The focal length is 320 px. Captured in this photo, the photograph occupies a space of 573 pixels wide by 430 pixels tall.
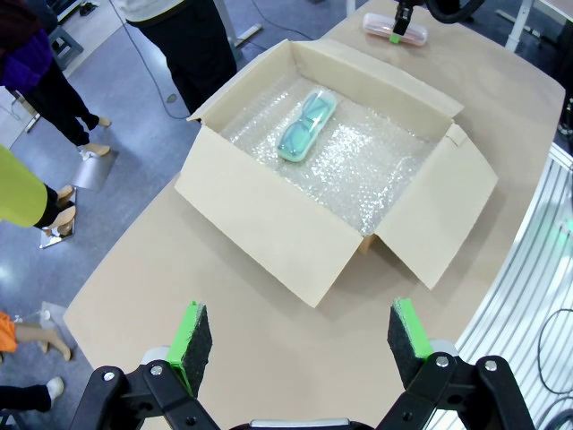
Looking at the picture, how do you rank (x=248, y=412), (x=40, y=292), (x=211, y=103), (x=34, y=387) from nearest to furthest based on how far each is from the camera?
(x=248, y=412) → (x=211, y=103) → (x=34, y=387) → (x=40, y=292)

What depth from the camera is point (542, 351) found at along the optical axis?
50.8 cm

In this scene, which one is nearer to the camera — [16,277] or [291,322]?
[291,322]

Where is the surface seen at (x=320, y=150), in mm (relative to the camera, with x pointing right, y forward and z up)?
(63, 592, 128)

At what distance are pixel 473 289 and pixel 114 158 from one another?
2116mm

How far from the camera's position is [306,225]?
1.503ft

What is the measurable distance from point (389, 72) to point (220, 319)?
55.4 cm

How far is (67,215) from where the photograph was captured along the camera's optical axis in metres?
1.709

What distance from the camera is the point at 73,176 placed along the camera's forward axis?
1.929 m

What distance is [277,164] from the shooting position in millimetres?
596

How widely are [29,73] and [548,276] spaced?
2.170 meters

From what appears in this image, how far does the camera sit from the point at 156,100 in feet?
6.719

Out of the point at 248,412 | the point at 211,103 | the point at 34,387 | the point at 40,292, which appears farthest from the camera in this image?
the point at 40,292

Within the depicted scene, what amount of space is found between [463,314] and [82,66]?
3.473 m

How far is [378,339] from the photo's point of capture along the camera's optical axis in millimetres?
463

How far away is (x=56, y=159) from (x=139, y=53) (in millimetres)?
1118

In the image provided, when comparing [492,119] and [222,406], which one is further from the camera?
[492,119]

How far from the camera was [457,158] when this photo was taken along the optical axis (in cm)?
45.9

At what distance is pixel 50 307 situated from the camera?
1.558 m

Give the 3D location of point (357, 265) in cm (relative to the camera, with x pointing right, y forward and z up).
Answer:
(11.5, 51.1, -7.3)

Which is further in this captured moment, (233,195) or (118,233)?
(118,233)

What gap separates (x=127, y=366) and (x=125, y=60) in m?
2.707

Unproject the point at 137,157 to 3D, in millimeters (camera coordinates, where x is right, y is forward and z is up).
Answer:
(-939, 1880, 396)
